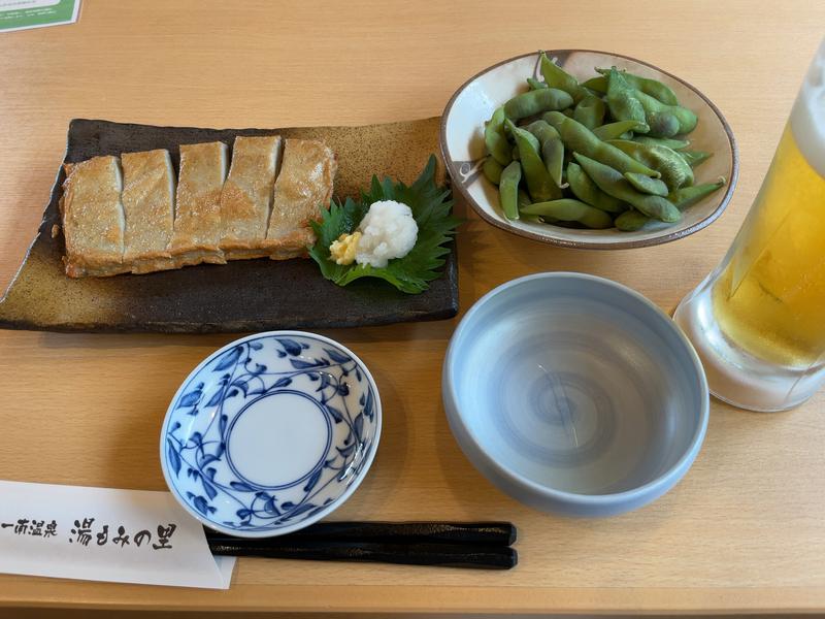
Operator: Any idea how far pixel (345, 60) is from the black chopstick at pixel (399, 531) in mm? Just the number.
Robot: 364
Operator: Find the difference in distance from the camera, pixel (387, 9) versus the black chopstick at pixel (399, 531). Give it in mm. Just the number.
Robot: 259
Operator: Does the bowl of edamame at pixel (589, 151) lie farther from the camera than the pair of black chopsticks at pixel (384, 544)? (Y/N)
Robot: Y
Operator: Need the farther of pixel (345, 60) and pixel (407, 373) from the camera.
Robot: pixel (345, 60)
